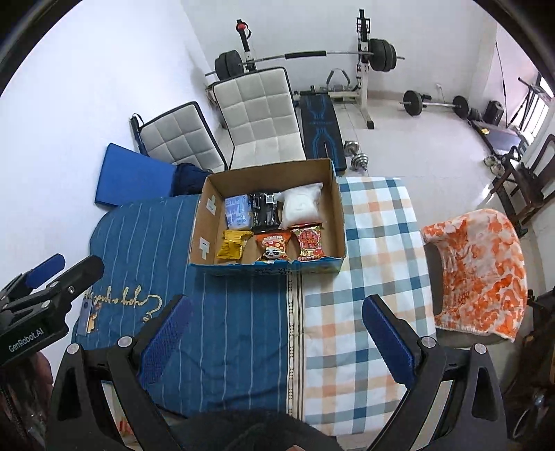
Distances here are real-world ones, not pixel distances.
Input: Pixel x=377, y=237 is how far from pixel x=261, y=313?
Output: Estimated: 33.4 centimeters.
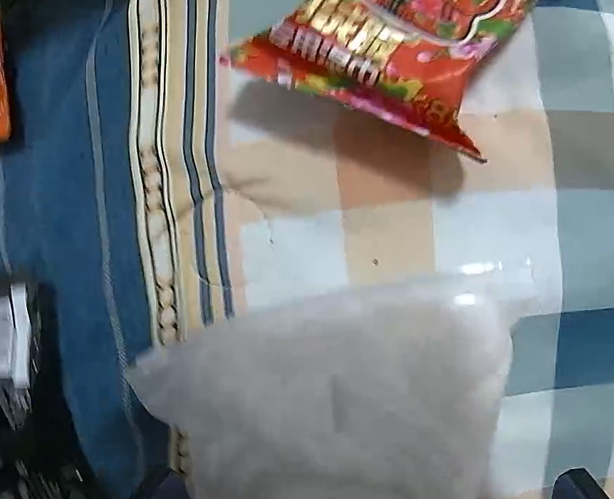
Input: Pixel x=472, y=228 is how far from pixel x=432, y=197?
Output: Estimated: 1.8 centimeters.
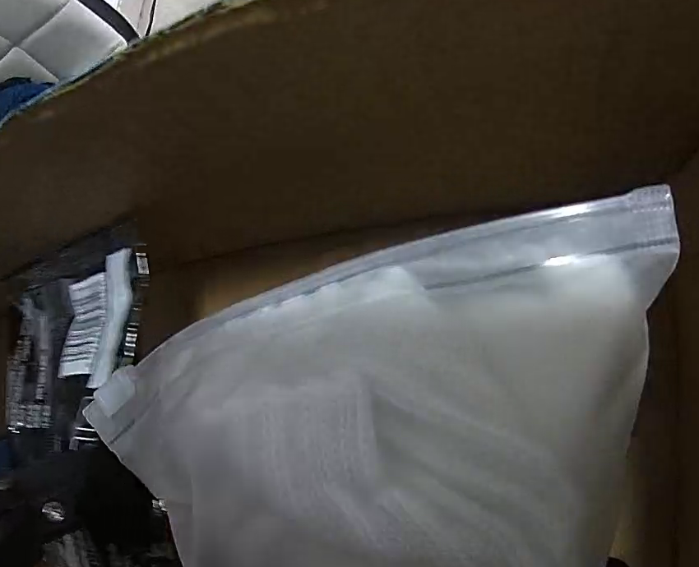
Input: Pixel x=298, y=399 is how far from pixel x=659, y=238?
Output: Estimated: 6.3 centimeters.
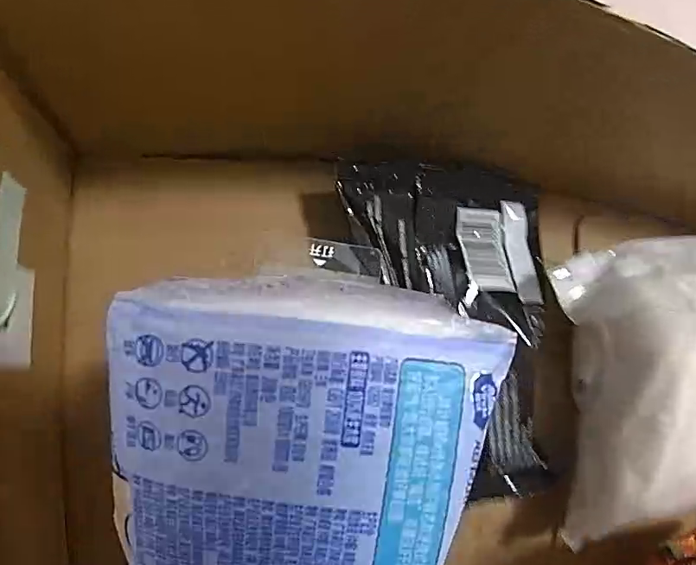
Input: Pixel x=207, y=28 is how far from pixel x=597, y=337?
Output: Estimated: 15.8 centimeters.
